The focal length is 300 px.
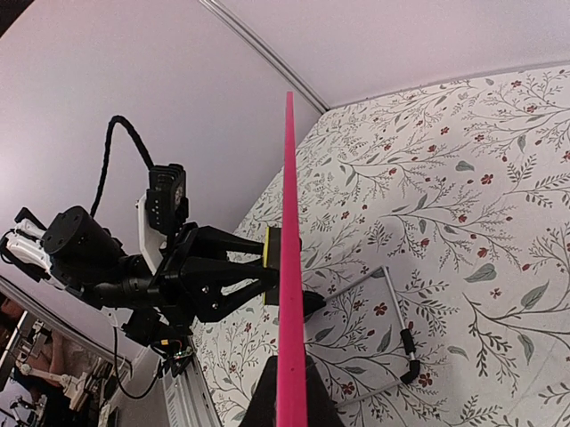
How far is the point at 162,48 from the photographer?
71.3 cm

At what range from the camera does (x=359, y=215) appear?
46.0 cm

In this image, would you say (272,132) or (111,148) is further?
(272,132)

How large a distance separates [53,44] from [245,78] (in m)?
0.579

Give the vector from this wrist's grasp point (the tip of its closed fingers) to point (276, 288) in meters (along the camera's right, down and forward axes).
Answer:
(-0.010, 0.013, 0.161)

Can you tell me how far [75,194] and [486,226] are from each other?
2.838 ft

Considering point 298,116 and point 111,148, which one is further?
point 298,116

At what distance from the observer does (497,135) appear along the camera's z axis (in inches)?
12.91

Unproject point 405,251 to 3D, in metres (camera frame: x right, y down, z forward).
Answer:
(0.144, 0.047, 0.346)

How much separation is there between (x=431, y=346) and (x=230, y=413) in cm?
30.9

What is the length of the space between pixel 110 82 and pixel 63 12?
28.2 centimetres

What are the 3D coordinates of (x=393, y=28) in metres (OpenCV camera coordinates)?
(0.208, -0.359, 0.493)

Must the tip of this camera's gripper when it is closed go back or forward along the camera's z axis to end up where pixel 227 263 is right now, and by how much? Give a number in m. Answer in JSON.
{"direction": "forward", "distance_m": 0.152}

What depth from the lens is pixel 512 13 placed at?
11.77 inches

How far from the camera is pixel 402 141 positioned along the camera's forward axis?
1.617ft

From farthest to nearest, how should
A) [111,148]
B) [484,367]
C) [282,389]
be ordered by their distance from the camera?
[111,148] → [484,367] → [282,389]

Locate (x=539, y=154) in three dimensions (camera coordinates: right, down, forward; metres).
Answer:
(0.290, -0.066, 0.261)

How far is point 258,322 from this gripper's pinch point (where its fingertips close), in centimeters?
40.7

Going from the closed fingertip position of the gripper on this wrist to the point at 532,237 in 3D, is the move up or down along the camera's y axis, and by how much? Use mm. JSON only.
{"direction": "up", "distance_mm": 28}

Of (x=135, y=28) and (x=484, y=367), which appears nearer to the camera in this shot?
(x=484, y=367)

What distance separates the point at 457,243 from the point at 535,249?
91mm

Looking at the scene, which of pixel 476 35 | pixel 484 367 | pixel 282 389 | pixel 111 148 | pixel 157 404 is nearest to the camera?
pixel 282 389

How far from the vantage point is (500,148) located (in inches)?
12.33

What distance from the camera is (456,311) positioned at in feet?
0.813

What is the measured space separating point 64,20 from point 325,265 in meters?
0.916

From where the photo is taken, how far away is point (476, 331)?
8.64 inches

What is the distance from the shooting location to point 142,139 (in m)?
0.731
